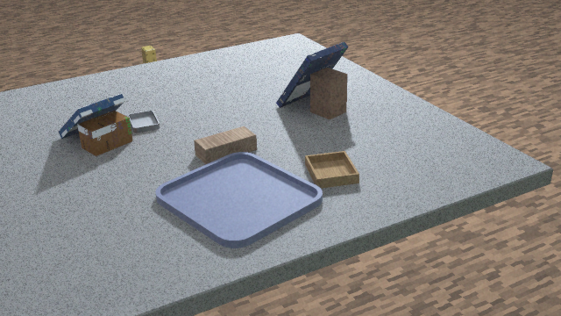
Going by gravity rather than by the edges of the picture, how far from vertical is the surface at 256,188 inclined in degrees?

90

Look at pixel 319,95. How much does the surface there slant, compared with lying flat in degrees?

90

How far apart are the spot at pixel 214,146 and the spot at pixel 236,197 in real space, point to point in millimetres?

124

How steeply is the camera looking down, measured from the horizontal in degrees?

29

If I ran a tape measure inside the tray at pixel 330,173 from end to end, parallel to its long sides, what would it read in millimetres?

68

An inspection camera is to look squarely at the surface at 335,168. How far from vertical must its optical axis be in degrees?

0

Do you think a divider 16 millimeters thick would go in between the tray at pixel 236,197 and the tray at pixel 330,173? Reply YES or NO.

NO

